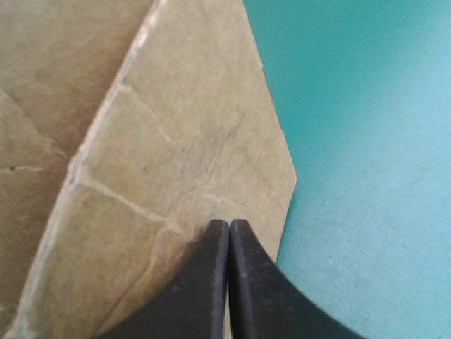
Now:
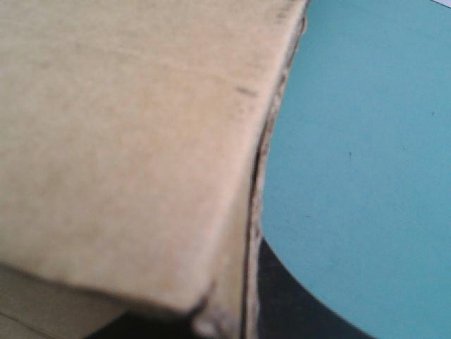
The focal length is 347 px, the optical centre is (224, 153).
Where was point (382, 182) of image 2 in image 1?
out of view
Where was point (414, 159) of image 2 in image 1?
out of view
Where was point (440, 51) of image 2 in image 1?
out of view
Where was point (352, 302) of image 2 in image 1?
out of view
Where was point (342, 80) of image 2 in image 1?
out of view
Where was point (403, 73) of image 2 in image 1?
out of view
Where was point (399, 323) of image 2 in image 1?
out of view
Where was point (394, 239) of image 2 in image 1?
out of view
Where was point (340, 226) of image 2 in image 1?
out of view
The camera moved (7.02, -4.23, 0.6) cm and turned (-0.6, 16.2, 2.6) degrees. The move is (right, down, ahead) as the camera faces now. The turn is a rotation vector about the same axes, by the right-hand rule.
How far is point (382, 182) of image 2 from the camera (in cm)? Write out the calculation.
In image 1: out of view, so can't triangulate
Estimated depth ≈ 28.1 cm
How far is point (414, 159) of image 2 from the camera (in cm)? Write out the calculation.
In image 1: out of view, so can't triangulate
Estimated depth ≈ 29.1 cm
